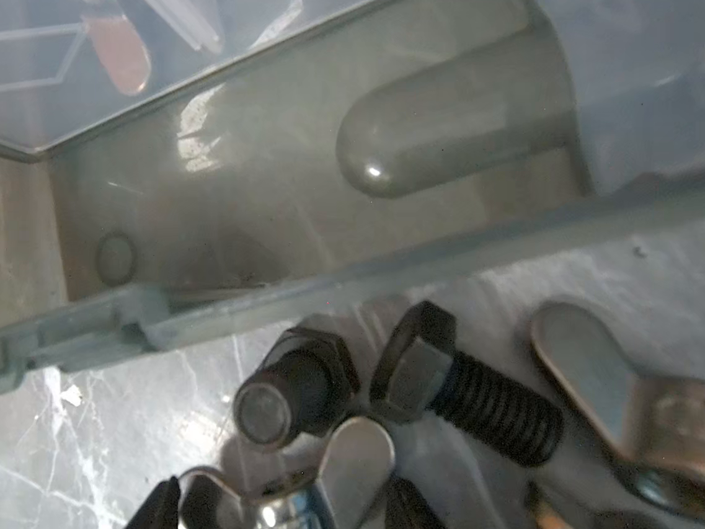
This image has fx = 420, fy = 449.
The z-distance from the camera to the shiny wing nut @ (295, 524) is 90 mm.
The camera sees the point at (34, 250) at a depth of 123 mm.
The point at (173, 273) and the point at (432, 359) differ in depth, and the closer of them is the point at (432, 359).
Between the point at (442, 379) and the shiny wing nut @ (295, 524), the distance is 45 mm.
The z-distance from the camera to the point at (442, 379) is 81 mm.
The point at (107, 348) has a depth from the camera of 65 mm.
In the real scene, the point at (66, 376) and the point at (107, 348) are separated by 76 mm, point to point.
